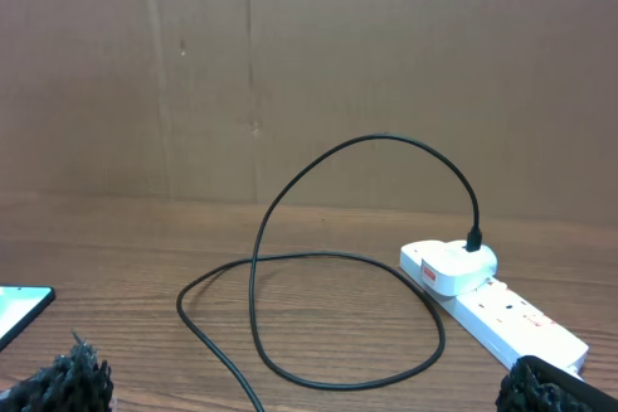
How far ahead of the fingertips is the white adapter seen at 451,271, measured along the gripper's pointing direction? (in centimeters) 25.4
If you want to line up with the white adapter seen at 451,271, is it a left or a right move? right
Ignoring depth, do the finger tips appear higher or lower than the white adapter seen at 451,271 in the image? lower
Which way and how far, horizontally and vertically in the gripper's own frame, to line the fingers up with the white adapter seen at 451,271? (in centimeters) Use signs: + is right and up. 12.4, -12.4
